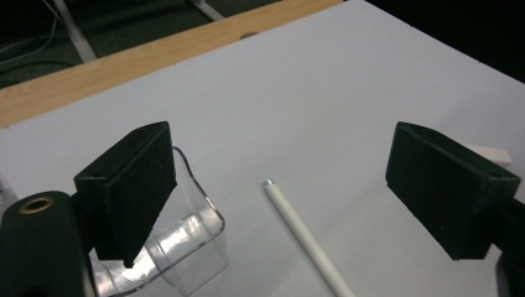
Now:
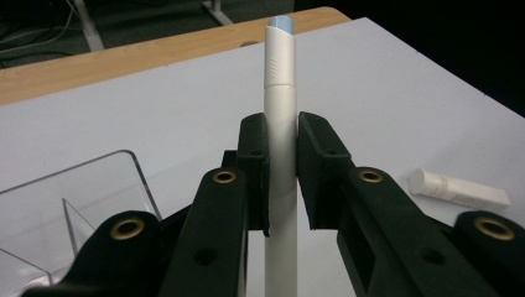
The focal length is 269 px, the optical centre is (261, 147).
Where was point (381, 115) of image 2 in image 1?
[385, 92]
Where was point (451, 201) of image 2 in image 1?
hidden
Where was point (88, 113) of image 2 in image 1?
[109, 118]
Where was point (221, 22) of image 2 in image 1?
[208, 15]
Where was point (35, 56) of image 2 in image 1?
[25, 68]
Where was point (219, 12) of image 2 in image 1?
[205, 4]
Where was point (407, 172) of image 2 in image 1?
hidden
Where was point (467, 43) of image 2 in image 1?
[457, 13]
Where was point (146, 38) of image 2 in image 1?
[134, 39]
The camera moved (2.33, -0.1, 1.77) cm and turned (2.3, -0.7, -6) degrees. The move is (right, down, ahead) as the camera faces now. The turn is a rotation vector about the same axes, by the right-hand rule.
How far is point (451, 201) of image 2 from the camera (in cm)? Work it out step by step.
Same point in image 1: hidden, so can't triangulate
Depth ~ 26.6 cm
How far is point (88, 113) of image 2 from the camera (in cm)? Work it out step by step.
Same point in image 1: (109, 118)
Lens distortion: small
Without the rotation = (109, 118) rotated by (-2.3, 0.7, 6) degrees = (117, 114)
Disparity in x = 117 - 88 = 29 px
Pixels from centre = 117 - 261 = -144 px
Depth = (focal length * move right - pixels from centre * move ahead) / disparity = (269 * 2.33 - (-144) * 1.77) / 29 = (626.77 - (-254.88)) / 29 = 881.65 / 29 = 30.4 cm
